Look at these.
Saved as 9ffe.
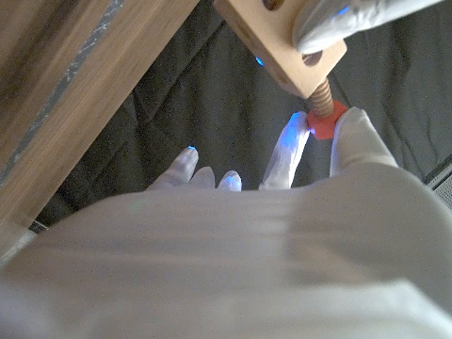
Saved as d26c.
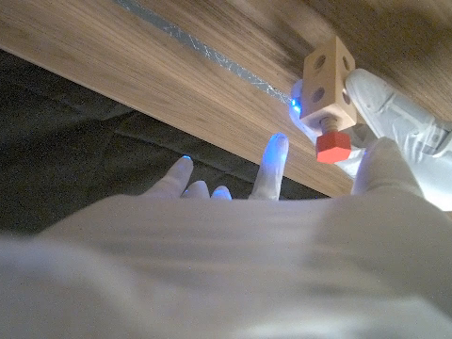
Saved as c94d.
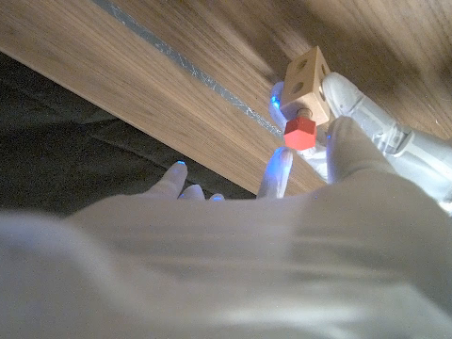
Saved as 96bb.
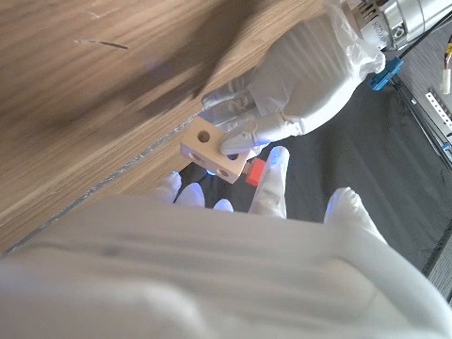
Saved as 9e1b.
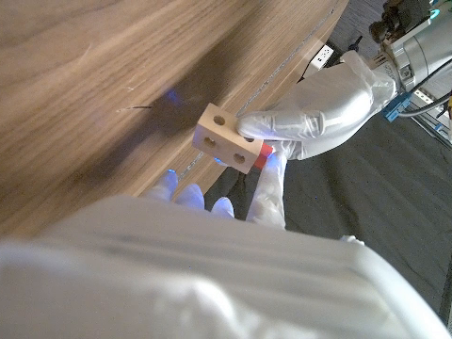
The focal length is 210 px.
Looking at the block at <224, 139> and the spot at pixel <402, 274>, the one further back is the spot at pixel <402, 274>.
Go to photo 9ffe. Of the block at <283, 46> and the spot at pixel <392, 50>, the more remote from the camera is the spot at pixel <392, 50>.
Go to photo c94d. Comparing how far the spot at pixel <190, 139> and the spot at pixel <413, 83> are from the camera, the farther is the spot at pixel <190, 139>.
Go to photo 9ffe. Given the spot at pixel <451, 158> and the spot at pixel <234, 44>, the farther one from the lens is the spot at pixel <451, 158>.
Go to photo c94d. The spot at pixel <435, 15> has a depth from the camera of 7.0in.
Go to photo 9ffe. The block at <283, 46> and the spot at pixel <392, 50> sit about 23.0in from each other.
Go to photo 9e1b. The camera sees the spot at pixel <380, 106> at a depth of 7.9in.
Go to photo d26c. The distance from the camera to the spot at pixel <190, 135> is 20.8in.
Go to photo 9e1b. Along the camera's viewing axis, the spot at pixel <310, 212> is 26.0in out.
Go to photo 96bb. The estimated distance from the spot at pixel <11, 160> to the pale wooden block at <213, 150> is 6.2in.
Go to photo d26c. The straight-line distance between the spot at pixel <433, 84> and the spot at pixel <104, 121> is 21.7in.
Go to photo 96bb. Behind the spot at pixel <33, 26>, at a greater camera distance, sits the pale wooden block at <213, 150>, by 2.8in.
